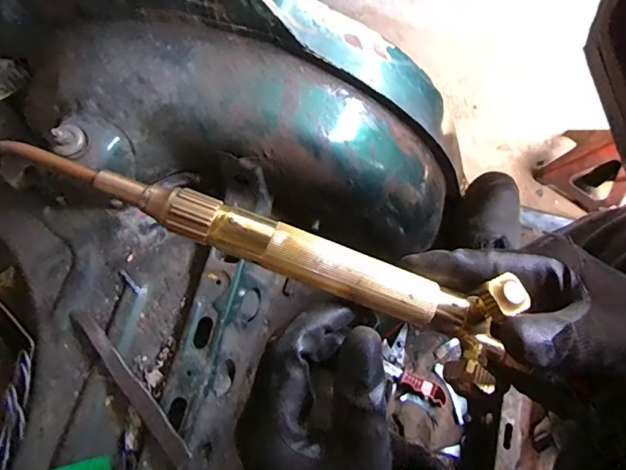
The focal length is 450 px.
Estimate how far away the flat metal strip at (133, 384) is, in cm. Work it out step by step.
Edge pixels: (78, 311), (185, 463)
Real size ≈ 22.6 cm
Size in the image = √((185 - 78)² + (463 - 311)²) = 186 px
Distance from the camera = focal length · real size / size in the image = 450 · 22.6 / 186 = 54.7 cm
